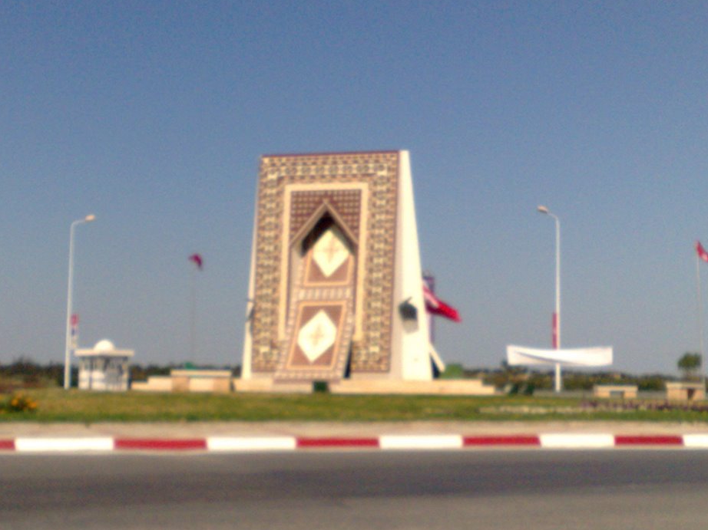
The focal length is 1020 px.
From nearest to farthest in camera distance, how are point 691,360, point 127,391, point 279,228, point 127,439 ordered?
point 127,439
point 127,391
point 279,228
point 691,360

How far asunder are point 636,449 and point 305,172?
26532mm

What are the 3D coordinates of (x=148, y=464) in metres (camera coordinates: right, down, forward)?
(-2.27, 2.21, 11.23)

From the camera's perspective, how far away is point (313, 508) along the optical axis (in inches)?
313

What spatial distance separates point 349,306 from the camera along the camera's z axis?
38235 mm

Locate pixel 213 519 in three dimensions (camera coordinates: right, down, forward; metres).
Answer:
(-1.01, 1.83, 7.30)

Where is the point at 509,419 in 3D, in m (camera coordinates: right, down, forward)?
(2.71, 2.70, 17.76)

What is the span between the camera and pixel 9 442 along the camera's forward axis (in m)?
13.3

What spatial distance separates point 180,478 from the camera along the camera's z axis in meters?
9.80

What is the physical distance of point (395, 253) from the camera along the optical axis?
3812 centimetres

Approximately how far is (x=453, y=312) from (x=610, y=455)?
31595 millimetres

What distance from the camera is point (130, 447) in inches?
526

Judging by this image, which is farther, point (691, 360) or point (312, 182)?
point (691, 360)

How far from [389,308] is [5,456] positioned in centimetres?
2651

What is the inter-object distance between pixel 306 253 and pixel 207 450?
2646 centimetres

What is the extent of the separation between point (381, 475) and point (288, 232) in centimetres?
2914

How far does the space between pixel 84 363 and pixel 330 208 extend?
1070 centimetres

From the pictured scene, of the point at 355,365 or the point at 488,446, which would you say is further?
the point at 355,365

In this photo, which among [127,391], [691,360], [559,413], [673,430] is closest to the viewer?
[673,430]

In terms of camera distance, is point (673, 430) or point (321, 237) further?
point (321, 237)

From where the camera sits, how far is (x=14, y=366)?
178 feet

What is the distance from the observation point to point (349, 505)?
8150mm

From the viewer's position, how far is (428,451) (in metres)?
13.7
